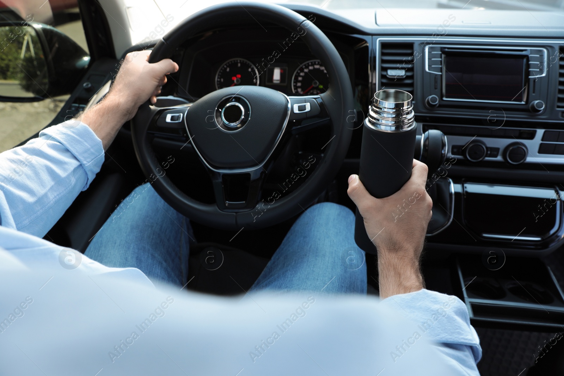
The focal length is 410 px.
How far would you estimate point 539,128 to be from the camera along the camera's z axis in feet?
3.71

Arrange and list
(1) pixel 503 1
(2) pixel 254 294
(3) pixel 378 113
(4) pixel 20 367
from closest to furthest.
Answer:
(4) pixel 20 367 < (3) pixel 378 113 < (2) pixel 254 294 < (1) pixel 503 1

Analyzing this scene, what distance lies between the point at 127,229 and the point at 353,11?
3.21 feet

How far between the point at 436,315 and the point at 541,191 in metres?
0.82

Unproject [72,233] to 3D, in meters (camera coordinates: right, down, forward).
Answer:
(-0.57, 0.12, 1.11)

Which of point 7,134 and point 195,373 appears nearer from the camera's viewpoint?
point 195,373

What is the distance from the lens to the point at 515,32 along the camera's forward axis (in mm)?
1140

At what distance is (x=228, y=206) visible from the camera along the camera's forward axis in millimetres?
968

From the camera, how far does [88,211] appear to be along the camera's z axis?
1177 mm

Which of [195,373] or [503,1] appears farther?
[503,1]

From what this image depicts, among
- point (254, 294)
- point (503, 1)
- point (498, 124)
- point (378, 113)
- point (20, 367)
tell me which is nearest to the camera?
point (20, 367)

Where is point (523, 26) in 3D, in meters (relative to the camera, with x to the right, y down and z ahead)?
(0.69, -0.46, 1.17)

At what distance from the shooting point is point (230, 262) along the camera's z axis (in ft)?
4.13

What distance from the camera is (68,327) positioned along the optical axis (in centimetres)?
36

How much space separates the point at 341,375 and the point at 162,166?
935 mm

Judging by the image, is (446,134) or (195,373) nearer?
(195,373)

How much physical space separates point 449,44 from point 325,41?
0.45 metres

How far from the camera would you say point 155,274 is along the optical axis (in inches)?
37.8

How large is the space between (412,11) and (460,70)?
29 cm

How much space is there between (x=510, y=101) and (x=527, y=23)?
0.26 metres

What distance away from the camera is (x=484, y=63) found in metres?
1.15

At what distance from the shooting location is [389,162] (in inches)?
25.4

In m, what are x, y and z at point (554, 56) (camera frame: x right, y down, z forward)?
(0.74, -0.36, 1.11)
